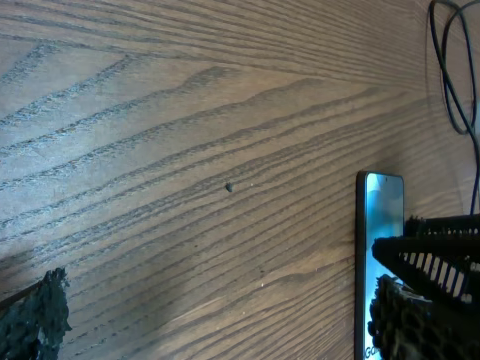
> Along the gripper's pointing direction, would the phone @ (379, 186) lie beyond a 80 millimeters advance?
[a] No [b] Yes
b
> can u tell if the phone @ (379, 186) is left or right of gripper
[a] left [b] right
b
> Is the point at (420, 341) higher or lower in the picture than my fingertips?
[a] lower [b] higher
a
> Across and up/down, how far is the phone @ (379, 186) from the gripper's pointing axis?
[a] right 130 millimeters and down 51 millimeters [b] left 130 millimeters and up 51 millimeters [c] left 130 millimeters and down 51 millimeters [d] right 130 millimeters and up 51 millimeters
a
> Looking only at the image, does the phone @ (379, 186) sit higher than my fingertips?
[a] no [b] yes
b
